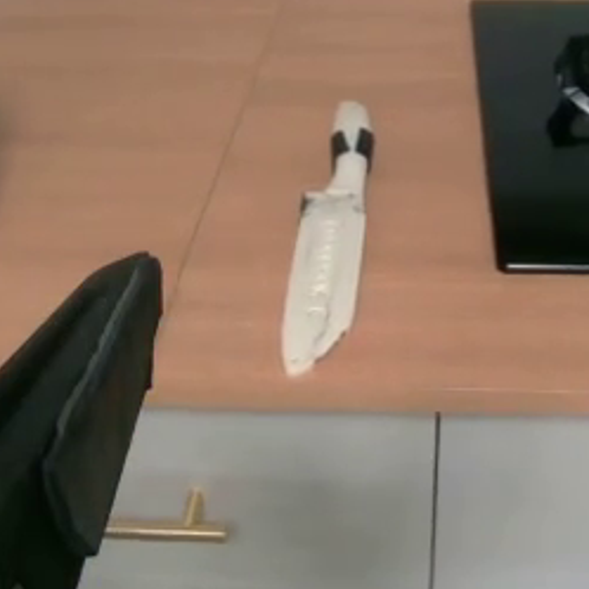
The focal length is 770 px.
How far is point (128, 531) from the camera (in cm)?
50.1
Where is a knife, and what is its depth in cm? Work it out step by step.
Location: (327, 247)
Opposite edges: (300, 235), (363, 244)
Size in pixels = sqrt((363 - 300)**2 + (244 - 235)**2) = 64 px
Real size ~ 4.0 cm
Distance from the camera = focal length * real size / size in pixels = 770 * 4.0 / 64 = 48.1 cm
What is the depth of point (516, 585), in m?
0.568
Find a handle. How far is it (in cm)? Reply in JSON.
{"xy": [128, 531], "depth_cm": 50.1}
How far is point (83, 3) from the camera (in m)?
0.806
